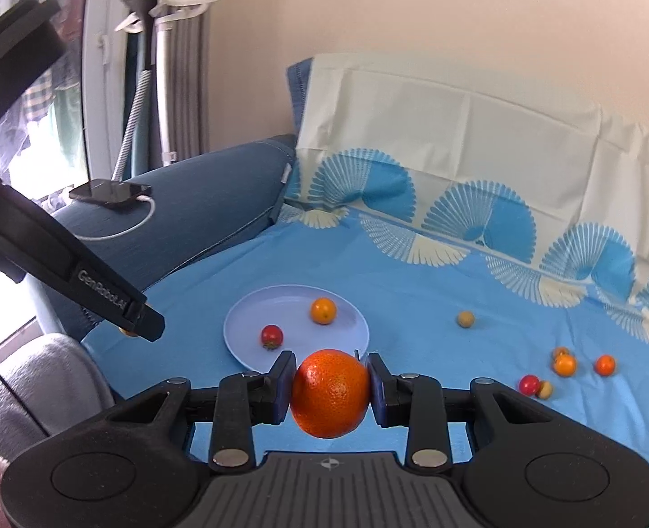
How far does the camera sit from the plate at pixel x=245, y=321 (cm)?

46.5 cm or so.

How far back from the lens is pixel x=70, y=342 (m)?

I'd estimate 0.316 m.

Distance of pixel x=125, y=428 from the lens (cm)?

Maybe 5.9 cm.

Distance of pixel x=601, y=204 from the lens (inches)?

Its depth is about 22.3 in.

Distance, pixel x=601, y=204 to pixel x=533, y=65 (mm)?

Close to 365 mm.

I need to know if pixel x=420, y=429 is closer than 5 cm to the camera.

nope

